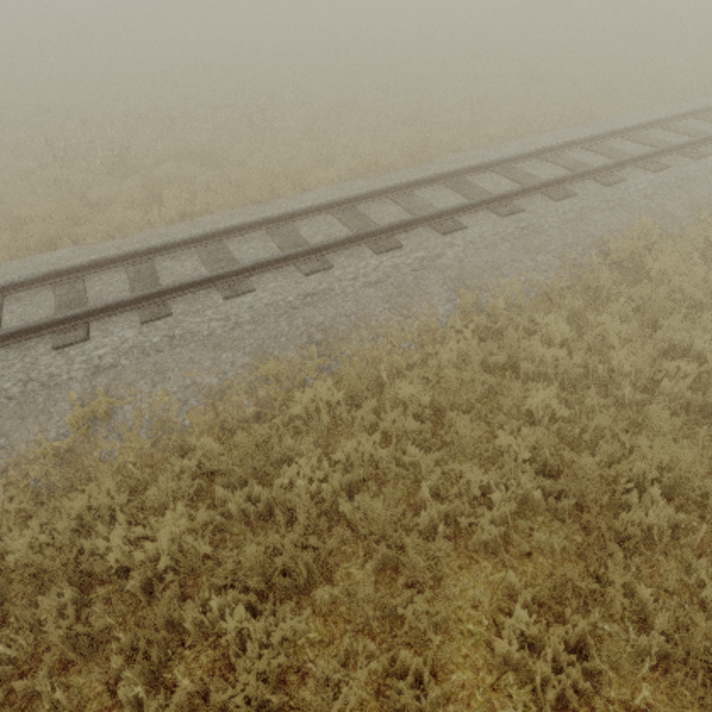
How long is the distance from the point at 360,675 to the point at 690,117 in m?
14.4

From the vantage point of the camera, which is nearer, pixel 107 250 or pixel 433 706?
pixel 433 706

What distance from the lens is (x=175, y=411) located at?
262 inches

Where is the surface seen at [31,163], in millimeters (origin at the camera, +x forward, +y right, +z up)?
(14920, -8414, 5059)

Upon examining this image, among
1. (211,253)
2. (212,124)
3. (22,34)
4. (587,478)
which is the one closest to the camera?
(587,478)

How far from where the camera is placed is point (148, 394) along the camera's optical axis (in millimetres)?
6723

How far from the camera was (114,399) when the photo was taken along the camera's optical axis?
6.43 meters

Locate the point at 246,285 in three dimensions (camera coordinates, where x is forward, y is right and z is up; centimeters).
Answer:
(814, -157, 104)

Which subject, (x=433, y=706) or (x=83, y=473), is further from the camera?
(x=83, y=473)

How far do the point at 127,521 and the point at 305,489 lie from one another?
196 cm

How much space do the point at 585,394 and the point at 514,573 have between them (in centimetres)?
269

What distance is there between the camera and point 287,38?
103ft

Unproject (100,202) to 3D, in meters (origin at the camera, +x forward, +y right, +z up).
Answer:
(13.01, -5.81, 3.55)

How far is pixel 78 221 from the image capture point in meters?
12.0

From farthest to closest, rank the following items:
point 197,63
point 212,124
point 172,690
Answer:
point 197,63 → point 212,124 → point 172,690

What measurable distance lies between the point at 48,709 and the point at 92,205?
11.4 meters

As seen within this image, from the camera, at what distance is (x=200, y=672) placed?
463cm

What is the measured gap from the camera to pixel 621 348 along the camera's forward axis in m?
6.74

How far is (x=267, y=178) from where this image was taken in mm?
12660

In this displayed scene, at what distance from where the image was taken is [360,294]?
8006mm

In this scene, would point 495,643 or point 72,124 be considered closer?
point 495,643
